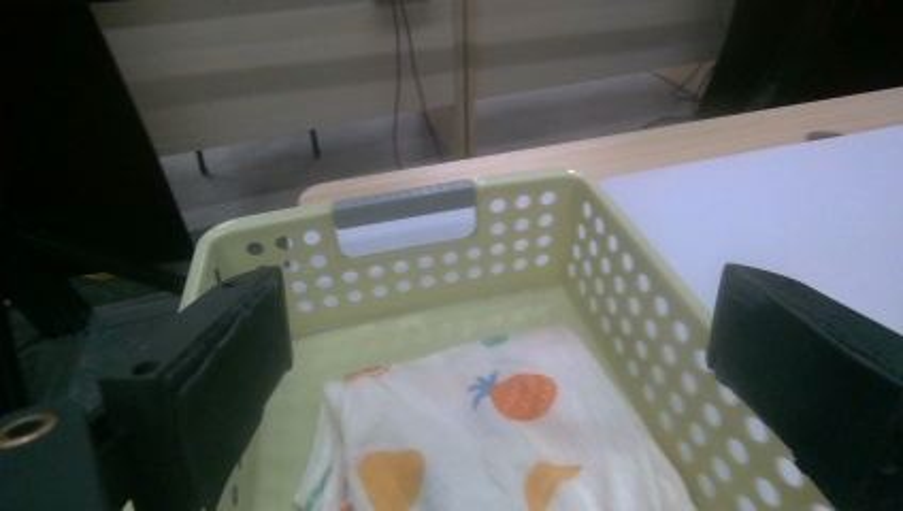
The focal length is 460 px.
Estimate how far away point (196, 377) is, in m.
0.064
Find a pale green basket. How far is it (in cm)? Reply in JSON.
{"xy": [552, 262], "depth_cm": 29.9}
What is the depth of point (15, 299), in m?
1.065
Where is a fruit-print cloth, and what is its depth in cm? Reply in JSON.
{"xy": [493, 424], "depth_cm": 21.5}
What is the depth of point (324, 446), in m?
0.227
